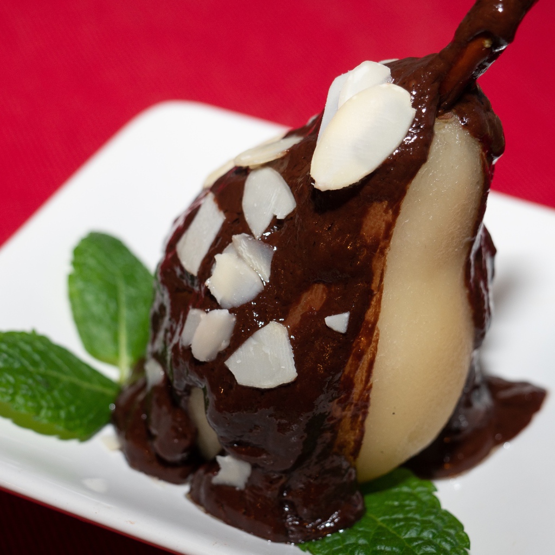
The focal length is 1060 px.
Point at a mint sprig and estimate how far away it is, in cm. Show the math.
Location: (110, 300)
Endpoints: (97, 232), (123, 381)
Size in the image = √((123 - 97)² + (381 - 232)²) = 151 px
Physical size ≈ 3.6 cm
Distance = focal length · physical size / size in the image = 1060 · 3.6 / 151 = 25.3 cm
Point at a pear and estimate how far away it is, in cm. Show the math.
Location: (425, 305)
Endpoints: (389, 469), (456, 120)
Size in the image = √((456 - 389)² + (469 - 120)²) = 355 px
Physical size ≈ 6.6 cm
Distance = focal length · physical size / size in the image = 1060 · 6.6 / 355 = 19.7 cm
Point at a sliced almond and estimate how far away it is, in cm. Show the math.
Location: (361, 136)
Endpoints: (315, 186), (405, 90)
Size in the image = √((405 - 315)² + (186 - 90)²) = 132 px
Physical size ≈ 2.2 cm
Distance = focal length · physical size / size in the image = 1060 · 2.2 / 132 = 17.7 cm
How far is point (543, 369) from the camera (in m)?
0.24
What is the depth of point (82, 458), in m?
0.22
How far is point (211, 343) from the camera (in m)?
0.20
